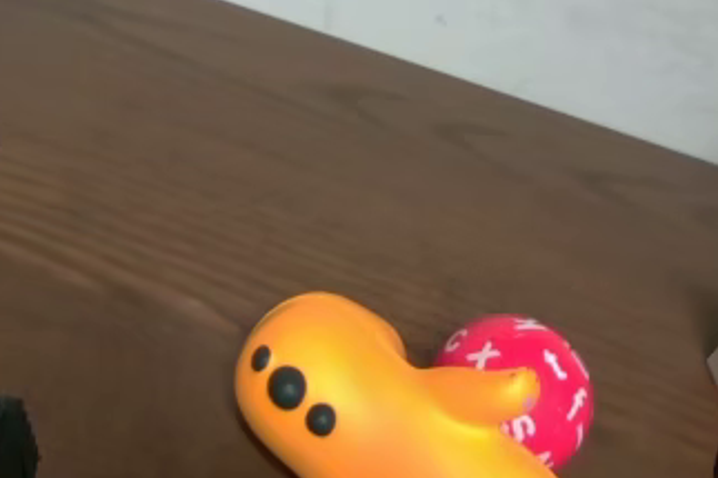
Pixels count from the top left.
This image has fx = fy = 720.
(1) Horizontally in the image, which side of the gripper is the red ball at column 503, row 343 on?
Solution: right
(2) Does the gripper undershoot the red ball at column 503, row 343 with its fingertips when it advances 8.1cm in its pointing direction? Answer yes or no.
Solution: Yes.
